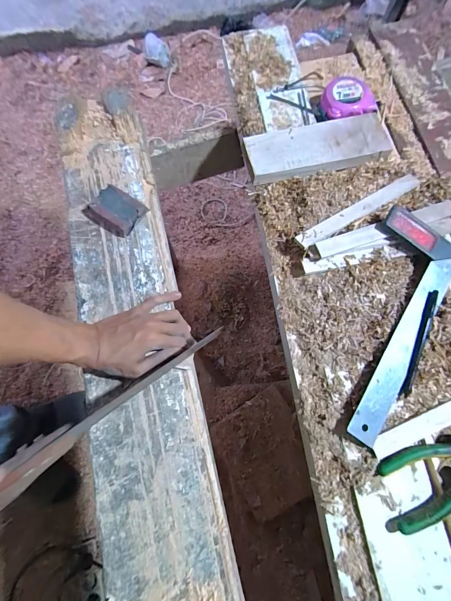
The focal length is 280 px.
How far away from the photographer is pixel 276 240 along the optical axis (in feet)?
1.443

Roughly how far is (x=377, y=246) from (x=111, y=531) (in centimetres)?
49.1

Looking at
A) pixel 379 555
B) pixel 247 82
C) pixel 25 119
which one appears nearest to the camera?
pixel 379 555

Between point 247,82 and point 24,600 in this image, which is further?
point 24,600

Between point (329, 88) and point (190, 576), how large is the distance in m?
0.711

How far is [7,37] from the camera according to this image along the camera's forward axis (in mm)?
1457

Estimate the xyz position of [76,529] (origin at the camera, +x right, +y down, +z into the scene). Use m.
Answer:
(-0.422, 0.648, 0.806)

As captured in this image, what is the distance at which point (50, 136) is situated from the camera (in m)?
1.304

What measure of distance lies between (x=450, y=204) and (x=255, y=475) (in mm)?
652

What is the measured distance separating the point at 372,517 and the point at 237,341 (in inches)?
20.59

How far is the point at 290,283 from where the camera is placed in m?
0.417

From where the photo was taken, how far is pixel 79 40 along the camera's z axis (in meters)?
1.477

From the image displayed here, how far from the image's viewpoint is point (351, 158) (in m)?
0.443

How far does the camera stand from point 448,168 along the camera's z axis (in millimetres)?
453

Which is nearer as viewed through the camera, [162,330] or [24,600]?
[162,330]

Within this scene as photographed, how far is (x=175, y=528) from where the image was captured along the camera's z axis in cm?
32.2

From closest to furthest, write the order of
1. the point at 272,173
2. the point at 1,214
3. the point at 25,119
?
the point at 272,173 < the point at 1,214 < the point at 25,119

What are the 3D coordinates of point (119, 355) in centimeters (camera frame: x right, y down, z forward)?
(-12.7, 6.6, 34.1)

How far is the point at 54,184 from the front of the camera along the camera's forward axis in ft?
3.901

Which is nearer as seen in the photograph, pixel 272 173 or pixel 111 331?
pixel 111 331

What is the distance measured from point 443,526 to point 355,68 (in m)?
0.732

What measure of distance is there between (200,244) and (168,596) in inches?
34.35

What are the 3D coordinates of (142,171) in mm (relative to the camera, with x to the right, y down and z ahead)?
(-139, -215, 475)
